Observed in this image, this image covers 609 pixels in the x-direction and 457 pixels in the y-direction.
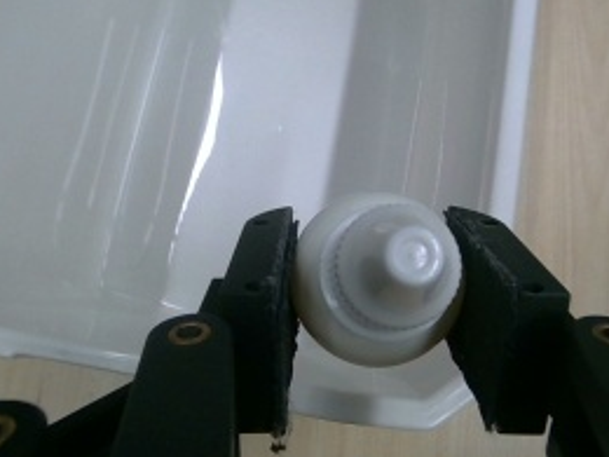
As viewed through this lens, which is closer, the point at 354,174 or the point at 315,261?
the point at 315,261

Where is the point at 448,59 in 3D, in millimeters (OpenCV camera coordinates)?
(82, -97, 285)

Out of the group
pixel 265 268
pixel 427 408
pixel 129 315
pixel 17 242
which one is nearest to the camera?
pixel 265 268

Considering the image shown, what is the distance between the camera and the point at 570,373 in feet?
0.223

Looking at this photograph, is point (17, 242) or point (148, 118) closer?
point (17, 242)

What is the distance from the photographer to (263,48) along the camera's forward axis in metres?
0.287

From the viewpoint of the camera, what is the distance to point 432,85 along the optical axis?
0.282 metres

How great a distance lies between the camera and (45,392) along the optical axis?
0.869 ft

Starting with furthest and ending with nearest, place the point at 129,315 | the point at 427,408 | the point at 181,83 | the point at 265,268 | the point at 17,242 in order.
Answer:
the point at 181,83 > the point at 129,315 > the point at 17,242 > the point at 427,408 > the point at 265,268

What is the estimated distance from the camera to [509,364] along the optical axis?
75mm

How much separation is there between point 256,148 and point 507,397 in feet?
0.725

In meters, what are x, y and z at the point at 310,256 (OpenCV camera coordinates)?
(0.001, 0.005, 0.090)

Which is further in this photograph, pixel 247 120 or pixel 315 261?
pixel 247 120

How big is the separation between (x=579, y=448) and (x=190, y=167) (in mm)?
242

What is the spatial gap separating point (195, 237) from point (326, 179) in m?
0.077

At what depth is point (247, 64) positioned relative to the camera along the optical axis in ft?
0.940

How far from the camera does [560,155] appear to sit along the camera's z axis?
273 mm

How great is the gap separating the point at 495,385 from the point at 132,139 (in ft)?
0.816

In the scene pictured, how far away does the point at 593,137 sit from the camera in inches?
10.78

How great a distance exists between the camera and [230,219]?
27.4cm

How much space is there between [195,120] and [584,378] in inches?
9.91

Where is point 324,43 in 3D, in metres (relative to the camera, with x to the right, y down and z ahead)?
(0.011, -0.105, 0.287)

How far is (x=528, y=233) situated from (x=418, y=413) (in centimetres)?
17.3
